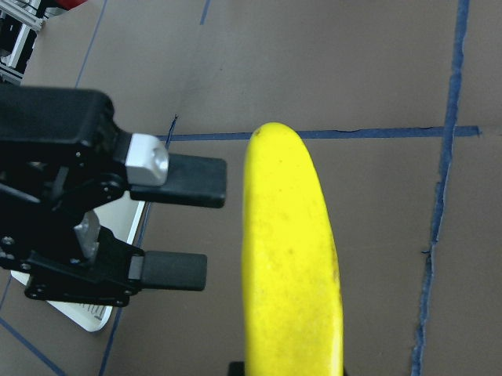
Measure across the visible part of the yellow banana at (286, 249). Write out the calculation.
Physical size: about 3.4 cm
Edge pixels: (242, 251), (335, 248)
Size in pixels = sqrt((335 - 242)^2 + (251 - 248)^2) = 93 px
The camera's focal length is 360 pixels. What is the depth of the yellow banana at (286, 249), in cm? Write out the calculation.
Depth = focal length * physical size / size in pixels = 360 * 3.4 / 93 = 13.2 cm
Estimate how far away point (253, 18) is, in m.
0.539
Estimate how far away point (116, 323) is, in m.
0.529
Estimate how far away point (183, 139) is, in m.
0.558
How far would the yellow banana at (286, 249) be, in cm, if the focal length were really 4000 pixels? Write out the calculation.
Depth = focal length * physical size / size in pixels = 4000 * 3.4 / 93 = 146.2 cm
